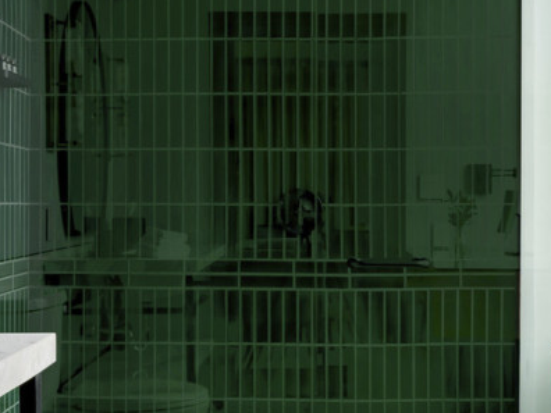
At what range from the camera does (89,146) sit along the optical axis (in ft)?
9.07

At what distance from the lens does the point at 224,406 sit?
287 cm

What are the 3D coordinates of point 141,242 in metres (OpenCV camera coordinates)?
(-0.36, 0.10, 2.80)

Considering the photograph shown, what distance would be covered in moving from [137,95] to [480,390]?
1.23m

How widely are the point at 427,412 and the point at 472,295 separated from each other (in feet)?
1.12

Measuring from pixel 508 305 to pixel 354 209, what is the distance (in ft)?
1.62

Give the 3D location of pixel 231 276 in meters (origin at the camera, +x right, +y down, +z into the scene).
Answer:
(-0.12, 0.19, 2.83)

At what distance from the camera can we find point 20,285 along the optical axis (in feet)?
9.22

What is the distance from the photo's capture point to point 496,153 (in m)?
2.79

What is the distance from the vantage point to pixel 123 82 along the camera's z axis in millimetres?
2746

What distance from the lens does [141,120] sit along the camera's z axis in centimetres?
275

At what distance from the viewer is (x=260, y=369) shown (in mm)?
2865

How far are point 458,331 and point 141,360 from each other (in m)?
0.86

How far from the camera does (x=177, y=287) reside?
111 inches

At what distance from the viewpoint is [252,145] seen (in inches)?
109

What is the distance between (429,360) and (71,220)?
104cm

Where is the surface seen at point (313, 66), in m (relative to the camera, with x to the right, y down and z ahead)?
(0.10, -0.38, 2.77)

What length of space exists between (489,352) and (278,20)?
106 cm
